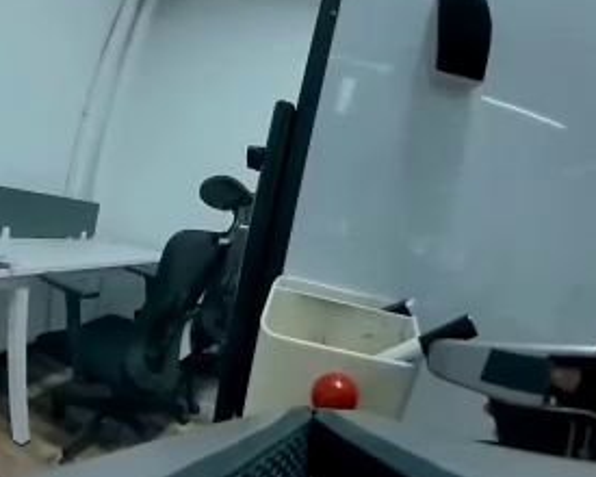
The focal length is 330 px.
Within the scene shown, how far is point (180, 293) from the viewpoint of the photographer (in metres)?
1.13

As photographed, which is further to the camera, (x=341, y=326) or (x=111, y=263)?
(x=111, y=263)

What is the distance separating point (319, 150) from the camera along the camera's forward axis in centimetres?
31.2

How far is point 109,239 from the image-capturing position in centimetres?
207.5

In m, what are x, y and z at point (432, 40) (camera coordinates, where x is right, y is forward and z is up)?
(0.142, 0.305, 0.213)

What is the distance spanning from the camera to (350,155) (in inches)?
12.23

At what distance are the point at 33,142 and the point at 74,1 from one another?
88.0 cm

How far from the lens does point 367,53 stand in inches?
12.18

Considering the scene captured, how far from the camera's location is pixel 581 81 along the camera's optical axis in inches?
11.64

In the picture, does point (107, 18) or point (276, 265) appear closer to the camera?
point (276, 265)

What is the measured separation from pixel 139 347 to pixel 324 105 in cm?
109.3

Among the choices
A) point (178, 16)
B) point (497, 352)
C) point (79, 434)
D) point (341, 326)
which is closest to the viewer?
point (497, 352)

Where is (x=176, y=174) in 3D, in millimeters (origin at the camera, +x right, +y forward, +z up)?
(-789, 2048, 419)

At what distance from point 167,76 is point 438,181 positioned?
229.1 centimetres

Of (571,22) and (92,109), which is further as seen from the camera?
(92,109)

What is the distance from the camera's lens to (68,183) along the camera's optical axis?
72.79 inches

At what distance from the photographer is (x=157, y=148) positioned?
2.06 m

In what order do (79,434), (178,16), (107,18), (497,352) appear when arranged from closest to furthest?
(497,352)
(79,434)
(107,18)
(178,16)

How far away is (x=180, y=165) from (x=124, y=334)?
1.19 metres

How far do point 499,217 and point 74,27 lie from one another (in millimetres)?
2370

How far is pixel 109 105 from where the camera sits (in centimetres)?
200.5

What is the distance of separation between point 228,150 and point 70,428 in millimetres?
1738

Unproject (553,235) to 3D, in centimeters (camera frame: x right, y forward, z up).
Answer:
(27.5, 29.9, 0.5)
